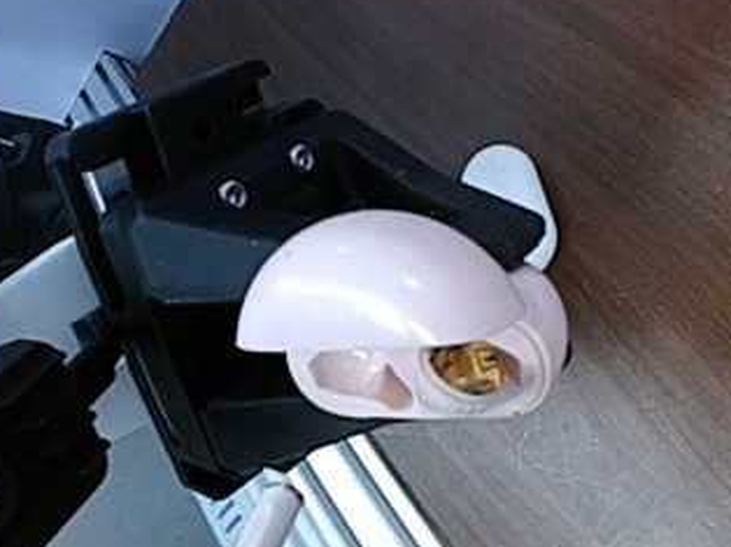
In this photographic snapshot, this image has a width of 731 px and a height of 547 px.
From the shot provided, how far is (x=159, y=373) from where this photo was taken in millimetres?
177

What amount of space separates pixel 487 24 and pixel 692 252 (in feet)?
0.554

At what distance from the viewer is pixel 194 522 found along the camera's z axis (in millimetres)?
484

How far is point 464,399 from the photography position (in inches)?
4.65

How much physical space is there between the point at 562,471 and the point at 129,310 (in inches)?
9.34

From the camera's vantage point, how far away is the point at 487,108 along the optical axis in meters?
0.400

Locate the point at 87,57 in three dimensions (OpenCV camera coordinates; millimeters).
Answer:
(-243, -190, 646)

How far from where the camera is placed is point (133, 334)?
17.8cm

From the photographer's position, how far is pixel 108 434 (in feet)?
0.616

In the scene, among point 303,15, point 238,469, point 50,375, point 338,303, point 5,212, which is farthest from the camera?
point 303,15

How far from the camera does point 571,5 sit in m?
0.376

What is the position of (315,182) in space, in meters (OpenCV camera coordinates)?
(-0.011, -0.020, 0.176)

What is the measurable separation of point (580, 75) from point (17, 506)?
0.322 m

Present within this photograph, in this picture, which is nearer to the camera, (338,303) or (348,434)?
(338,303)

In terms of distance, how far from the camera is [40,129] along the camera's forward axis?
0.889ft

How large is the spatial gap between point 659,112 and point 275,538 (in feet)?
0.978

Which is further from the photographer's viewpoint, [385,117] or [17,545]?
[385,117]

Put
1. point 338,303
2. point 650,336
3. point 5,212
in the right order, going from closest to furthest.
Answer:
1. point 338,303
2. point 5,212
3. point 650,336

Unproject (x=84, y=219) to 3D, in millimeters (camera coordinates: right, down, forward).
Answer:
(-64, -12, 173)

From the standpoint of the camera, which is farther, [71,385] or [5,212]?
[5,212]

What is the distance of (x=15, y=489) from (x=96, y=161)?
0.076 m

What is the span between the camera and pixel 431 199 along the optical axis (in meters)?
0.159

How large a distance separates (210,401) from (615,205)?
238 millimetres
